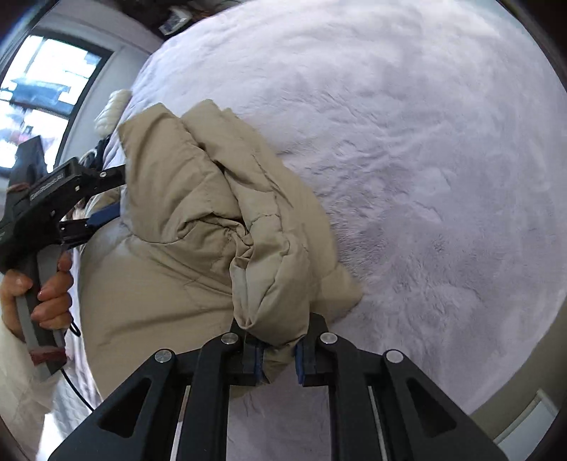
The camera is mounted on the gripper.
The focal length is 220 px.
pixel [290, 420] depth estimate:
14.6 centimetres.
pixel [298, 57]/pixel [452, 142] farther from lens:
Pixel [298, 57].
pixel [337, 154] depth estimate:
16.1 centimetres.
pixel [315, 67] distance to camera:
18.2 centimetres.
camera-to-pixel [367, 325] distance:
13.2 centimetres.
pixel [341, 100] distance from viewpoint:
16.2 centimetres.
distance pixel [367, 325] to pixel [341, 100]:
18.7 centimetres.
